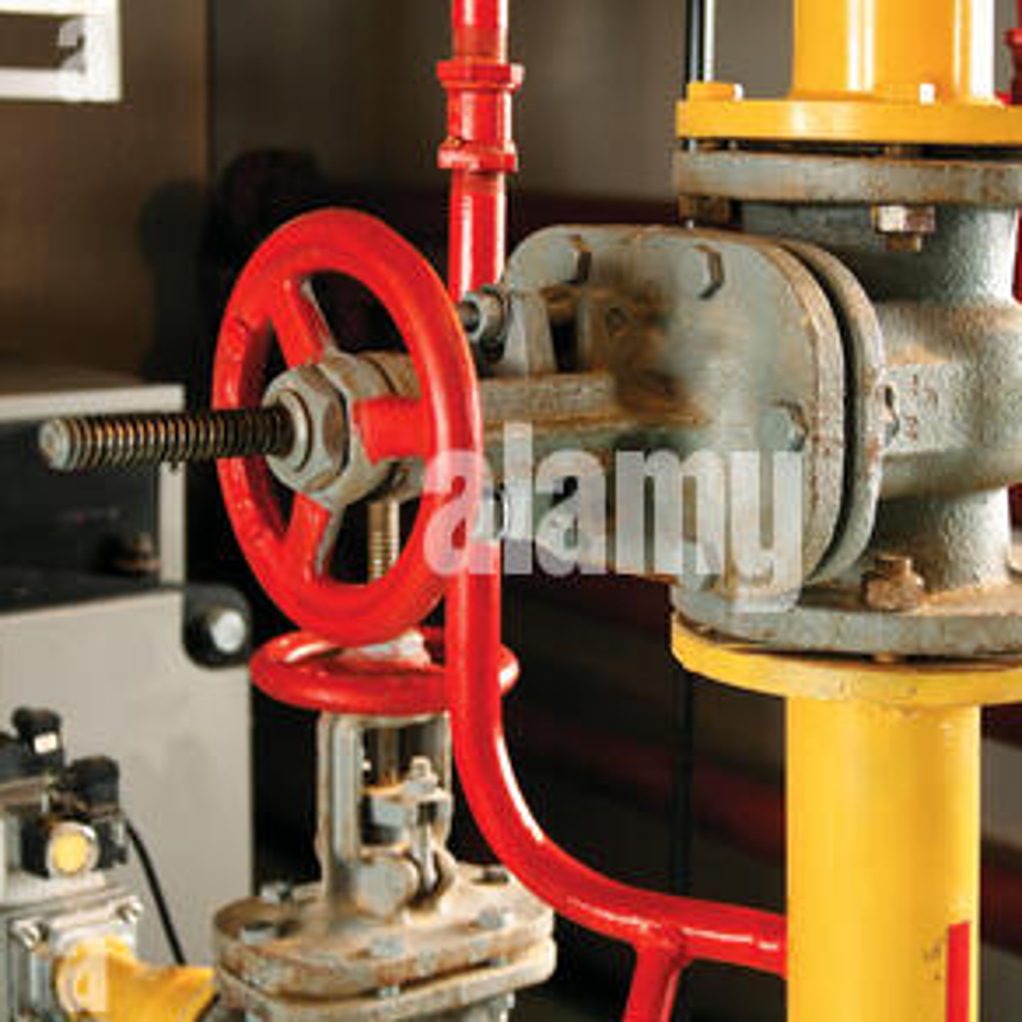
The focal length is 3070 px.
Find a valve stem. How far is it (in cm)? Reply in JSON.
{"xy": [162, 439], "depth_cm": 135.4}
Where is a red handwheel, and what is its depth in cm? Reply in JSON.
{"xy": [372, 418], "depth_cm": 132.3}
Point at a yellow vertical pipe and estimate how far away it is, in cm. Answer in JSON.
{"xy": [883, 876], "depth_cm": 141.3}
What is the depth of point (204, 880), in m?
3.148
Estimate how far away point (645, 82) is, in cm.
379.1
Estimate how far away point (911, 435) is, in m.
1.417
